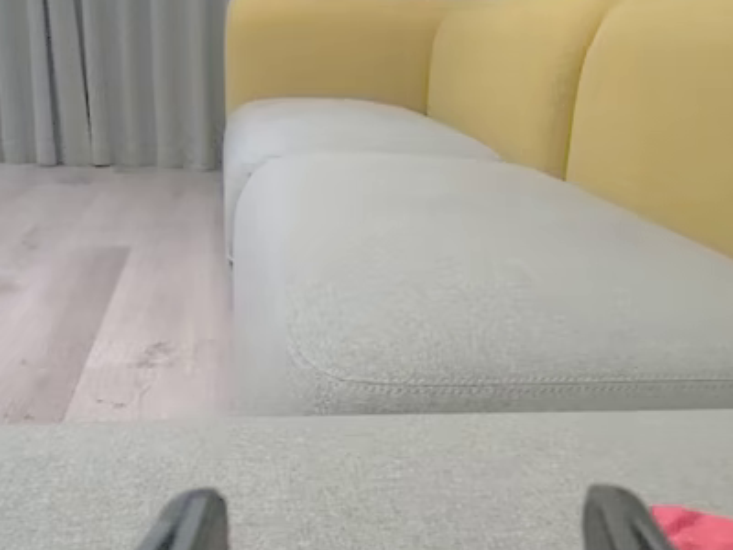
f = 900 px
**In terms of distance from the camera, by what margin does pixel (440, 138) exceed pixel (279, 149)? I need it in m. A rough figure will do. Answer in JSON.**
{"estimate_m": 0.3}

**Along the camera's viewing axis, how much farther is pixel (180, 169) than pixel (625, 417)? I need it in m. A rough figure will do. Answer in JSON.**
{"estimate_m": 3.2}

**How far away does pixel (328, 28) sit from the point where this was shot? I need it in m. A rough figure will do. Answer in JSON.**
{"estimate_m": 2.8}

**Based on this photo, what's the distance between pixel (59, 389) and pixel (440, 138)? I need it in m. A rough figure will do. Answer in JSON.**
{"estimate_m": 1.0}

